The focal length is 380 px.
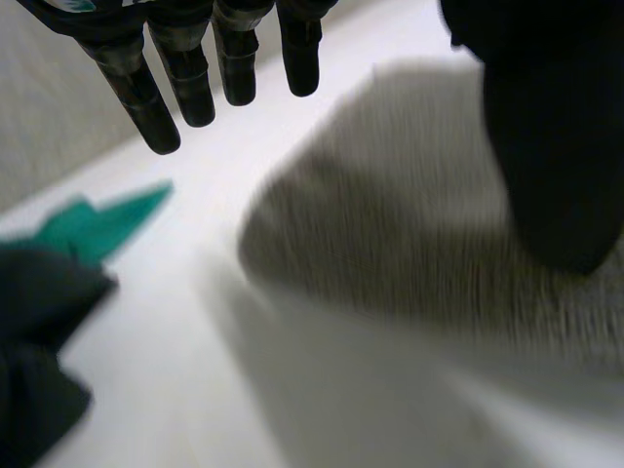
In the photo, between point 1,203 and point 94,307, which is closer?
point 94,307

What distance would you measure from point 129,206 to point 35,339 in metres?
0.17

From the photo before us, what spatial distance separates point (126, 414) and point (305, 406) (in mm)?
93

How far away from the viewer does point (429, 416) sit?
0.476 ft

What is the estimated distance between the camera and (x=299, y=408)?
0.16 metres

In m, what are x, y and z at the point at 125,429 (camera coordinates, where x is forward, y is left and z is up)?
(0.179, 0.088, -0.091)

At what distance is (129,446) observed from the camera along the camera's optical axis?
0.560 ft

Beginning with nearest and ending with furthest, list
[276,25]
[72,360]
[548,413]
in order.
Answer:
[548,413], [72,360], [276,25]

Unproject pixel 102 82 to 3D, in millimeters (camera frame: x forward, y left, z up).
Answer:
(590, 327, 241)

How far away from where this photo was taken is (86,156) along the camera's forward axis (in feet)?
2.03

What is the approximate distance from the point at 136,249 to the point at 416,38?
406mm

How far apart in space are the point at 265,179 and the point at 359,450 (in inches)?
9.01

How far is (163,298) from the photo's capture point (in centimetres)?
24.9

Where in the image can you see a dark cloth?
[39, 341]

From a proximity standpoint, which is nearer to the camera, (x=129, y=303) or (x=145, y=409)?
(x=145, y=409)

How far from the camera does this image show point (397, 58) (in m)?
0.44

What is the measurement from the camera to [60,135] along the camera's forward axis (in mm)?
589

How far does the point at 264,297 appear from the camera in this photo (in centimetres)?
21.6
